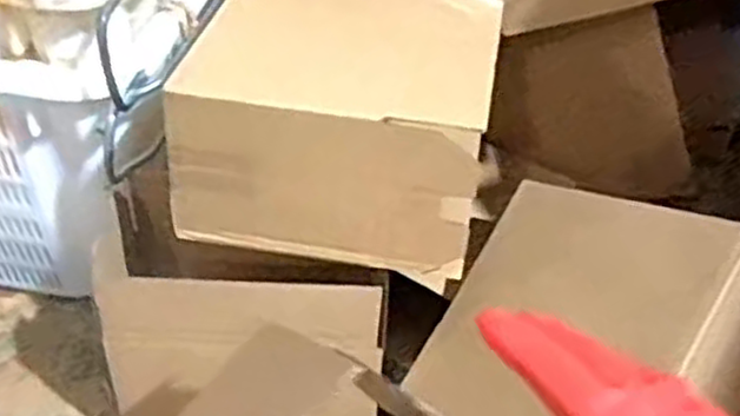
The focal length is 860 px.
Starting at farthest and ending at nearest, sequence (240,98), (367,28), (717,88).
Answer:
(717,88), (367,28), (240,98)

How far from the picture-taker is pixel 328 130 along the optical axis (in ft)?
2.19

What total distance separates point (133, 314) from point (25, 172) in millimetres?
218

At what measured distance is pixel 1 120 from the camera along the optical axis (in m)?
0.81

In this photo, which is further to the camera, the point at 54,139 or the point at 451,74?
the point at 54,139

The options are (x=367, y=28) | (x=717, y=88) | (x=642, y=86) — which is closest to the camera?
(x=367, y=28)

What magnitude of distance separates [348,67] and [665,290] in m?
0.34

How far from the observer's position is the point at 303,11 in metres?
0.79

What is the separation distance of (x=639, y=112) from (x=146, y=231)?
0.52 m

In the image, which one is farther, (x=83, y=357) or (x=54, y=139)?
(x=83, y=357)

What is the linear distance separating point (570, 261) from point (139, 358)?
0.40 metres

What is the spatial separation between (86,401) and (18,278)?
0.605 feet

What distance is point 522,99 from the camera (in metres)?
1.00

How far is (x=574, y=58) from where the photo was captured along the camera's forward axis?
0.94 m

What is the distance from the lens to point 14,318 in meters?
0.98

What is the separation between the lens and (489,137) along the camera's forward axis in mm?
1051

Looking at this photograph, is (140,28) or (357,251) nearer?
(357,251)

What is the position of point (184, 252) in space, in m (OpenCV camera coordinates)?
(-0.189, 0.046, 0.868)

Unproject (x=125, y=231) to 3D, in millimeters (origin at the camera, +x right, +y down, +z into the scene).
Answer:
(-237, 23, 827)

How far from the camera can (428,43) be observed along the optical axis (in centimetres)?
74.7

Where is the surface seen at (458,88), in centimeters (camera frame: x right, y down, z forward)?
(6.9, -9.2, 68.8)

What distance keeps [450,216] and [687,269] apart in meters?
0.21

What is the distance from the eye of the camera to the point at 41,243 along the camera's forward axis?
0.93 metres
